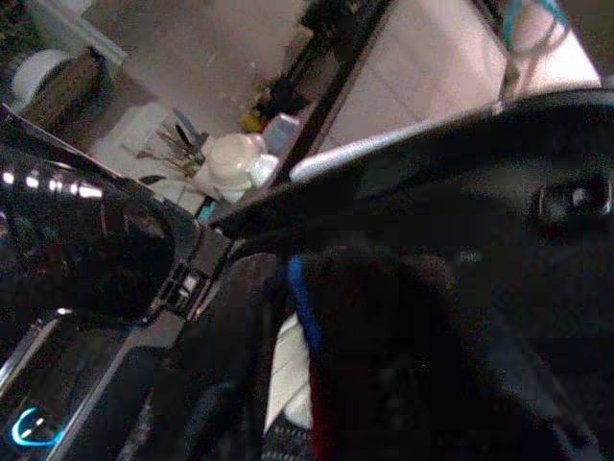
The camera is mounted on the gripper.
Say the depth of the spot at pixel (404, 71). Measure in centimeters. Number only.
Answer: 100.9
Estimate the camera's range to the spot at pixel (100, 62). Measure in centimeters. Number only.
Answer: 107.8
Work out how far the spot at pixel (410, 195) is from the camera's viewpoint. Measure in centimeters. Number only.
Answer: 26.5
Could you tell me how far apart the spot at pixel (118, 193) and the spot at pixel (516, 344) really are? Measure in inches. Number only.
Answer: 14.5
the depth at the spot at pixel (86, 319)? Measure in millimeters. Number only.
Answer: 327
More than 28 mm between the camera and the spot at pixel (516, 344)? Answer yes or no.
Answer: yes
